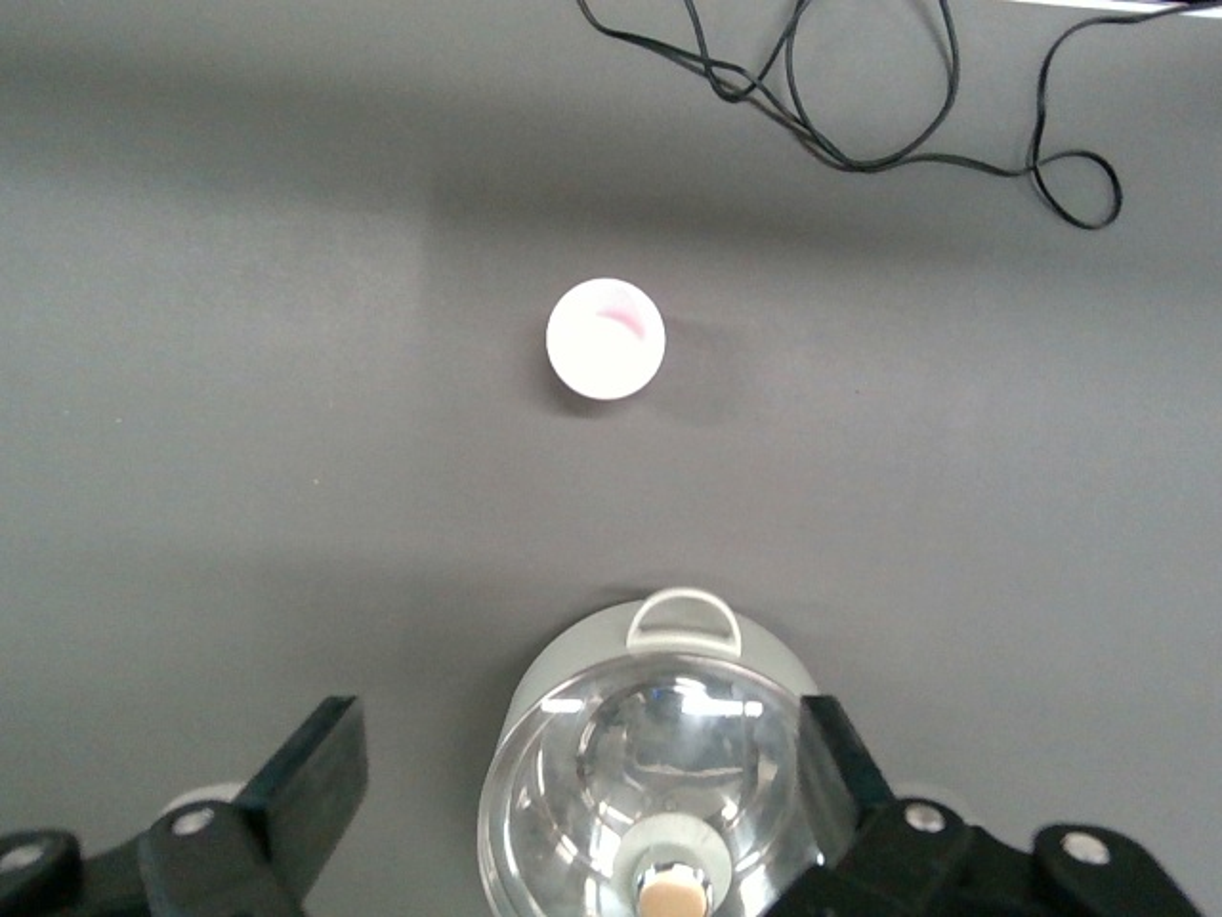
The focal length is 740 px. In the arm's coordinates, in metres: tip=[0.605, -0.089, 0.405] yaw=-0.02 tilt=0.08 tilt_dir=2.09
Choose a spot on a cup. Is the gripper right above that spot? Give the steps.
Cup: pixel (606, 341)
Going straight down, the gripper lands at: (619, 512)
Offset right in the picture ≈ -0.009 m
Offset up in the picture ≈ 0.130 m
Picture right, in the arm's axes = (cos(yaw), sin(yaw)) = (cos(-0.02), sin(-0.02)) = (1.000, -0.020)
Picture up, in the arm's axes = (-sin(yaw), cos(yaw)) = (0.020, 1.000)
Move = offset right × picture right + offset up × picture up = -0.009 × (1.000, -0.020) + 0.130 × (0.020, 1.000) = (-0.006, 0.130) m
New position = tip + move = (0.605, -0.089) + (-0.006, 0.130) = (0.599, 0.041) m
Distance to move = √((-0.006)² + 0.130²) = 0.130 m
Lined up (within 0.02 m)? 0.130 ≥ 0.02, so no
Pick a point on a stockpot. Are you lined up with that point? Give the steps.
Stockpot: pixel (665, 784)
Going straight down, the gripper lands at: (619, 512)
Offset right in the picture ≈ 0.033 m
Offset up in the picture ≈ -0.203 m
Picture right, in the arm's axes = (cos(yaw), sin(yaw)) = (cos(-0.02), sin(-0.02)) = (1.000, -0.020)
Picture up, in the arm's axes = (-sin(yaw), cos(yaw)) = (0.020, 1.000)
Move = offset right × picture right + offset up × picture up = 0.033 × (1.000, -0.020) + (-0.203) × (0.020, 1.000) = (0.029, -0.204) m
New position = tip + move = (0.605, -0.089) + (0.029, -0.204) = (0.634, -0.293) m
Distance to move = √(0.029² + (-0.204)²) = 0.206 m
Lined up (within 0.02 m)? 0.206 ≥ 0.02, so no
